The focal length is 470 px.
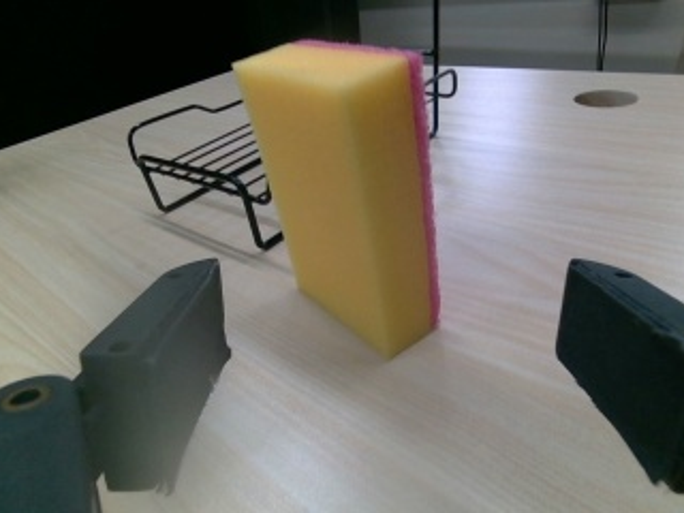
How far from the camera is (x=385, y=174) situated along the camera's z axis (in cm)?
14.4

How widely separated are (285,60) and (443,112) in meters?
0.293

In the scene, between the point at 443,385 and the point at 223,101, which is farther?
the point at 223,101

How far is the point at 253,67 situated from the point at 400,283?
3.67 inches

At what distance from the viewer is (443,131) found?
15.01 inches

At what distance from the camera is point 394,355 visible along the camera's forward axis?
186mm

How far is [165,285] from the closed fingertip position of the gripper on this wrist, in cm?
5.1

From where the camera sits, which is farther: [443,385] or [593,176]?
[593,176]

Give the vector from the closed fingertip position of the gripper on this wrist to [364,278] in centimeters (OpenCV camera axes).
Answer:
(-0.3, 0.2, 5.6)

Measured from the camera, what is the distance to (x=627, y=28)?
1.161 meters

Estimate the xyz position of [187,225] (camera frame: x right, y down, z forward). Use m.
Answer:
(-0.102, -0.021, 0.308)

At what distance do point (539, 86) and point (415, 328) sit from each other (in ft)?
1.182

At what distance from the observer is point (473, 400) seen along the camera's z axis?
164 mm

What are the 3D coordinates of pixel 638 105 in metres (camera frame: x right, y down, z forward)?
(0.239, -0.122, 0.369)

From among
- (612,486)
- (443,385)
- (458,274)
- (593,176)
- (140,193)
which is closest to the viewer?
(612,486)

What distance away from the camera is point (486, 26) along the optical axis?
1.368 m

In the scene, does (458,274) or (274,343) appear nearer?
(274,343)

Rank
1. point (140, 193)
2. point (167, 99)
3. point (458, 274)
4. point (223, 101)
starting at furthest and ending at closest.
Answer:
1. point (167, 99)
2. point (223, 101)
3. point (140, 193)
4. point (458, 274)

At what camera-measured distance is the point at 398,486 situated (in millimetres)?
143

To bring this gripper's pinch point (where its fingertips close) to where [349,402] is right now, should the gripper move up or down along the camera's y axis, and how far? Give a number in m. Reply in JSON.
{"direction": "down", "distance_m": 0.048}

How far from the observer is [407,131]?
0.466 feet

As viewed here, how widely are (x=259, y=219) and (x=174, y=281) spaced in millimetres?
215

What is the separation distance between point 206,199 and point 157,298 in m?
0.271

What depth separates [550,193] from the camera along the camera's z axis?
27.5 cm

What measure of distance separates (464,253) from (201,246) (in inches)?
6.06

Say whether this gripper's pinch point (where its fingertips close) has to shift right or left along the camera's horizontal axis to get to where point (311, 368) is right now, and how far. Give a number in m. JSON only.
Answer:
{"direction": "left", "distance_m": 0.023}

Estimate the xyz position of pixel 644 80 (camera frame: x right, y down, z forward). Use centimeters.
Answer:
(27.6, -16.1, 41.6)
